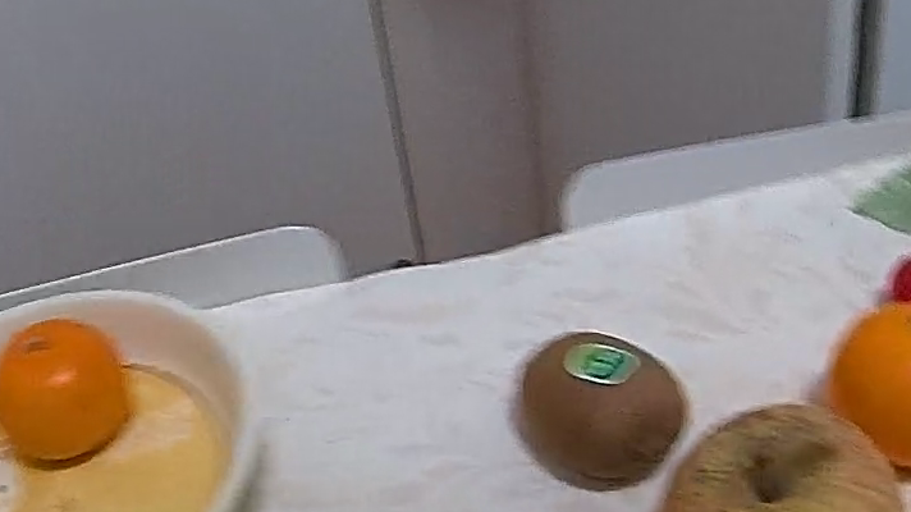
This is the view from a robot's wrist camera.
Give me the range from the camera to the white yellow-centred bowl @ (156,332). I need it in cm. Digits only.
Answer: 38.3
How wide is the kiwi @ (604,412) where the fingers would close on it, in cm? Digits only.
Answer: 5.7
